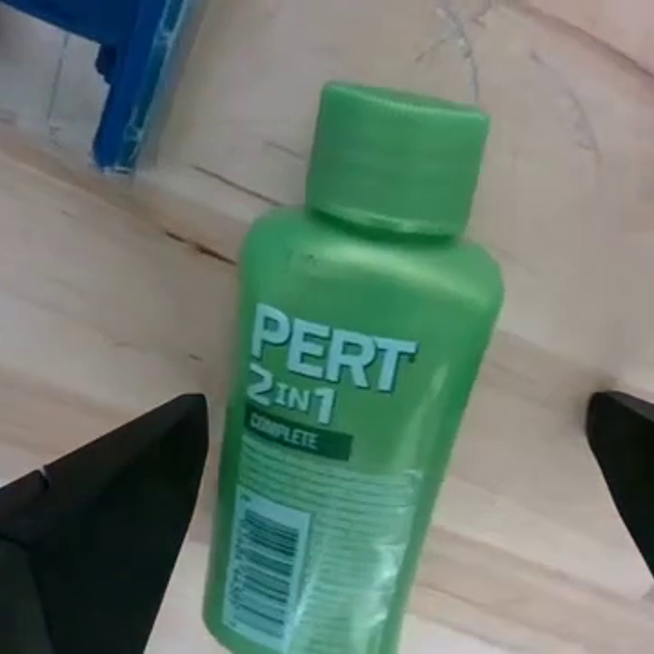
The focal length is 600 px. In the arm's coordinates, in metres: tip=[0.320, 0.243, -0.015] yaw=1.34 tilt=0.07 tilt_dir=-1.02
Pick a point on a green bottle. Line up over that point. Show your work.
Green bottle: pixel (335, 393)
Where the gripper would land: (417, 425)
Gap right in the image ≈ -0.012 m
Gap up in the image ≈ 0.022 m
Image right, in the arm's axes = (cos(yaw), sin(yaw)) = (cos(1.34), sin(1.34)) = (0.229, 0.973)
Image up, in the arm's axes = (-sin(yaw), cos(yaw)) = (-0.973, 0.229)
Move = gap right × image right + gap up × image up = -0.012 × (0.229, 0.973) + 0.022 × (-0.973, 0.229) = (-0.024, -0.007) m
Goal = tip + move = (0.320, 0.243) + (-0.024, -0.007) = (0.296, 0.236) m
Distance to move = √((-0.024)² + (-0.007)²) = 0.025 m
Already lined up (within 0.02 m)? 0.025 ≥ 0.02, so no
